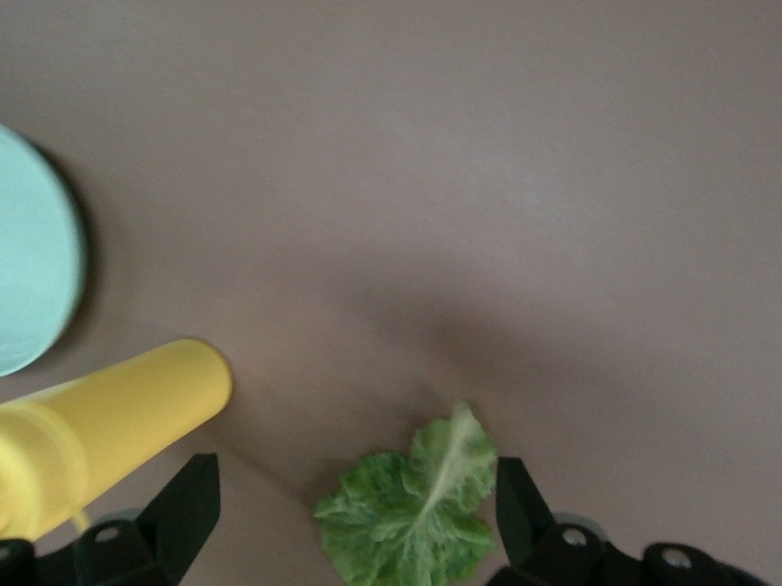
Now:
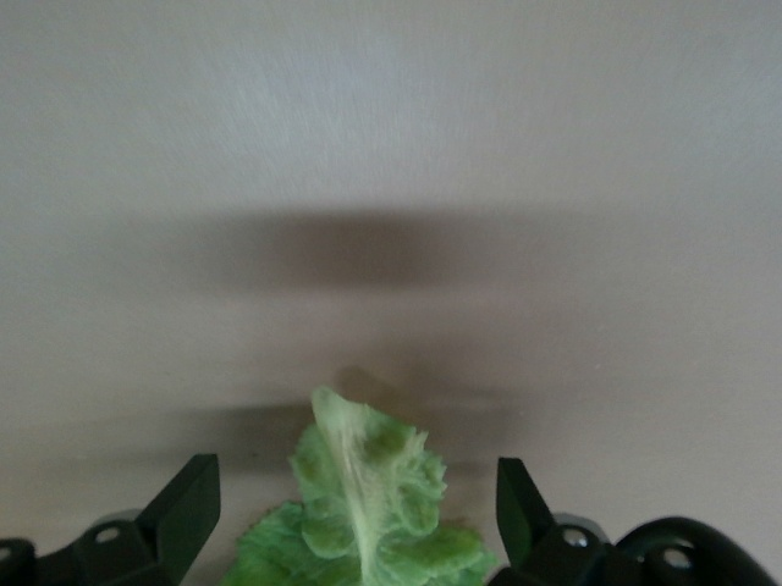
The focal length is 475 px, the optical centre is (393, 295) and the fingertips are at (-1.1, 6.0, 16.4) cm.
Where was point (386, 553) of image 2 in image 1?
[439, 508]
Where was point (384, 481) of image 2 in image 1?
[463, 468]
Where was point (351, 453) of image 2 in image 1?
[459, 444]
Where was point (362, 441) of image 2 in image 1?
[468, 441]
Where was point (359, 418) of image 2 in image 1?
[473, 428]
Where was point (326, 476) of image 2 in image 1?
[434, 449]
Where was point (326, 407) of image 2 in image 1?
[462, 414]
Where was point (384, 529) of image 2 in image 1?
[447, 494]
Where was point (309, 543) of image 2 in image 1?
[403, 479]
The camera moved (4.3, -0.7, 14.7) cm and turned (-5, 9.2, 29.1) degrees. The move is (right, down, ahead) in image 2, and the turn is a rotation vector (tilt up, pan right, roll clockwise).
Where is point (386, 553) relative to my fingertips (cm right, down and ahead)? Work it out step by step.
In image 1: (439, 508)
Lens distortion: small
Corrected for the turn = (439, 508) rotated by (5, -9.2, -29.1) degrees = (448, 430)
Shift in y = 430 - 553 = -123 px
Pixels from centre = 430 - 295 = 135 px
Depth = (focal length × move down - pixels from centre × move ahead) / shift = (475 × (-0.7) - 135 × 14.7) / (-123) = (-332.5 - 1984.5) / (-123) = -2317 / (-123) = 18.8 cm
Right of the camera ≈ -0.3 cm
Down from the camera ≈ 10.4 cm
Offset = (right, down, depth) - fingertips = (-0.3, 10.4, 18.8) - (-1.1, 6.0, 16.4) = (0.8, 4.4, 2.4) cm
Between the fingers? no
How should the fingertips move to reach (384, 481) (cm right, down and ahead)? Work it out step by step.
In image 1: (463, 468)
Lens distortion: small
Corrected for the turn = (463, 468) rotated by (5, -9.2, -29.1) degrees = (450, 386)
Shift in y = 386 - 481 = -95 px
Pixels from centre = 386 - 295 = 91 px
Depth = (focal length × move down - pixels from centre × move ahead) / shift = (475 × (-0.7) - 91 × 14.7) / (-95) = (-332.5 - 1337.7) / (-95) = -1670.2 / (-95) = 17.6 cm
Right of the camera = (x - centre x) × depth / focal length = (384 - 393) × 17.6 / 475 = -0.3 cm
Down from the camera = (y - centre y) × depth / focal length = (481 - 295) × 17.6 / 475 = 6.9 cm
Offset = (right, down, depth) - fingertips = (-0.3, 6.9, 17.6) - (-1.1, 6.0, 16.4) = (0.8, 0.9, 1.2) cm
Between the fingers? maybe
